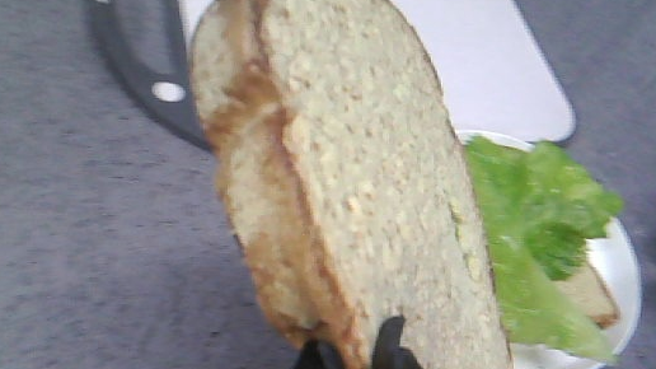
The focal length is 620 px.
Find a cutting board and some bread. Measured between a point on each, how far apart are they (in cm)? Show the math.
Cutting board: at (498, 82), depth ≈ 50.1 cm
Bread: at (586, 289), depth ≈ 39.1 cm
Difference in the image plane ≈ 16.2 cm
Depth difference = 50.1 - 39.1 = 11.0 cm
Total distance = √(difference in the image plane² + depth difference²) = √(16.2² + 11.0²) = 19.6 cm
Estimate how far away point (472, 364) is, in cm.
16.7
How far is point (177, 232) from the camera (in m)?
0.343
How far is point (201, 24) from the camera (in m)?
0.123
